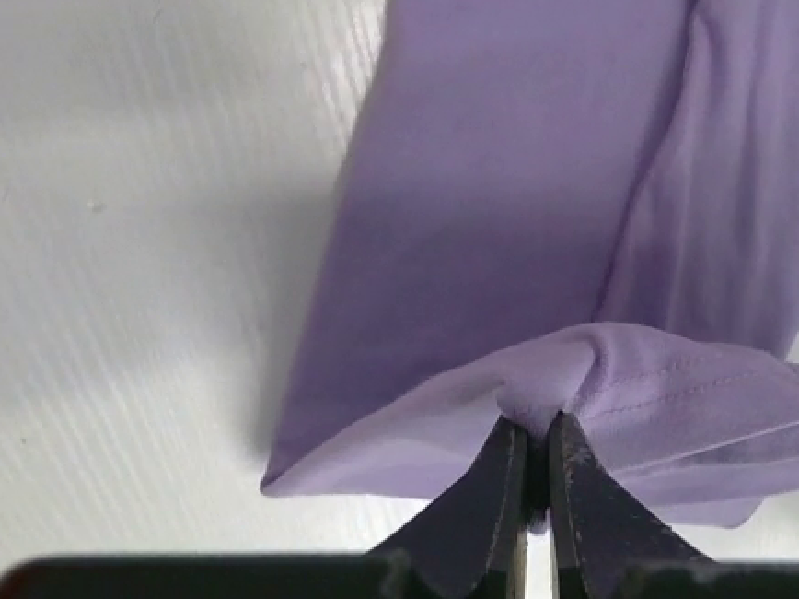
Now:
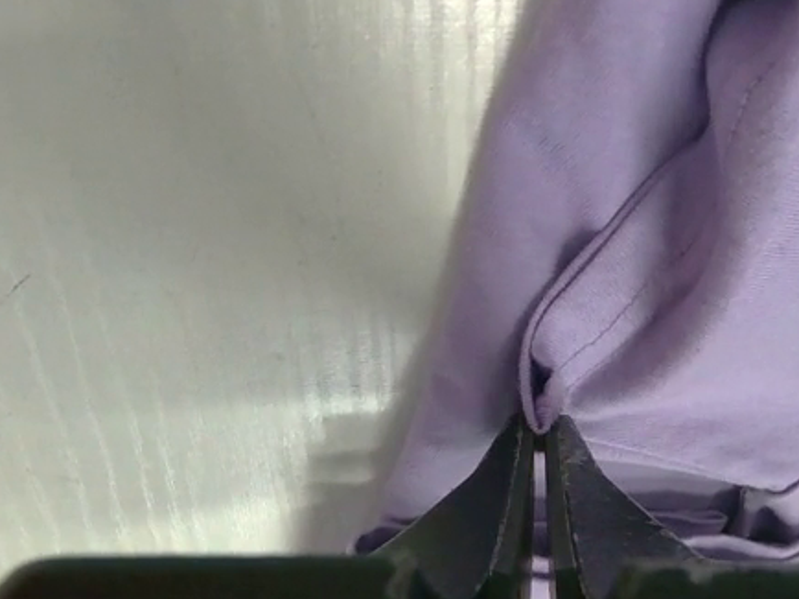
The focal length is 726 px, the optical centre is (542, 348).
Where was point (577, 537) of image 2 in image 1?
on the gripper
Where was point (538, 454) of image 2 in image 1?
on the gripper
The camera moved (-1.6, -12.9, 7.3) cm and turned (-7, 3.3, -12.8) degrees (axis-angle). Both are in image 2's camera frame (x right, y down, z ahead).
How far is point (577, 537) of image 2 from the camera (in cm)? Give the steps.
Match in image 1: it moves with the camera, so can't triangulate
Estimated depth ≈ 8.4 cm
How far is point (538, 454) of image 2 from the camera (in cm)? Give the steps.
Match in image 1: it moves with the camera, so can't triangulate
Estimated depth ≈ 13.1 cm
